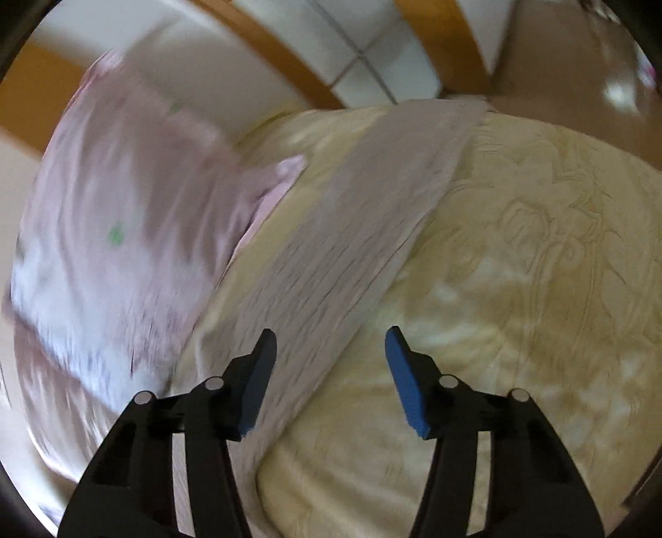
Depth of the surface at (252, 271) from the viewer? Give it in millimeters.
239

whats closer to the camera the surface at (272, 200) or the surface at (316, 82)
surface at (272, 200)

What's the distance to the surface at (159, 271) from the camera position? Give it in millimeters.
217

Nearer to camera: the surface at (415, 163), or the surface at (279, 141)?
surface at (415, 163)

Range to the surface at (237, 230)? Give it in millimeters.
258

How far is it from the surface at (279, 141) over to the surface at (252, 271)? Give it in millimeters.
181

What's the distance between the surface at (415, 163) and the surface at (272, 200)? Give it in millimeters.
155

